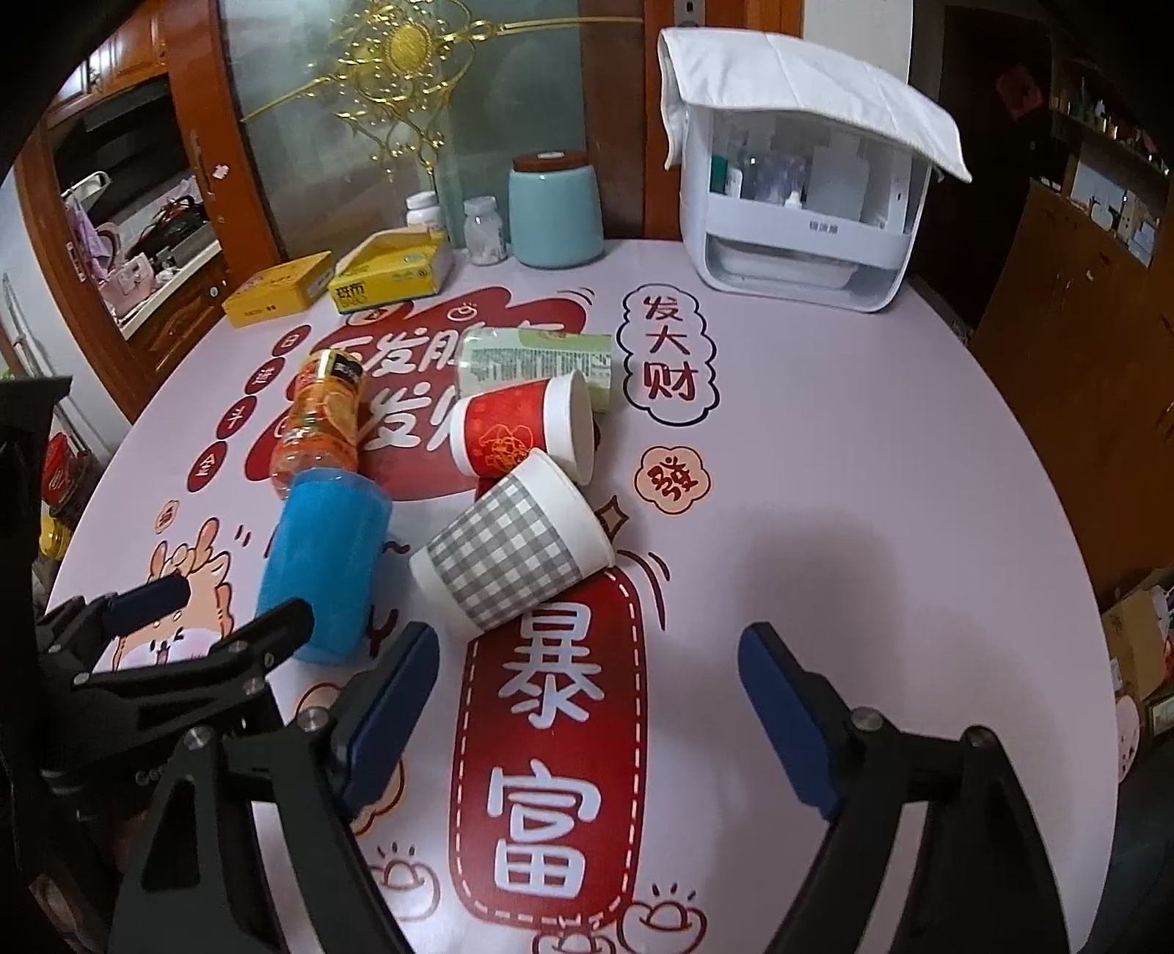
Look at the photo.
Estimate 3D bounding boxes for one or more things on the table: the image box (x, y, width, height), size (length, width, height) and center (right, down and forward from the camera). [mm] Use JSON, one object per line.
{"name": "gray checkered paper cup", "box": [410, 449, 205, 193], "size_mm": [83, 53, 69], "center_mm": [-37, 46, 213]}

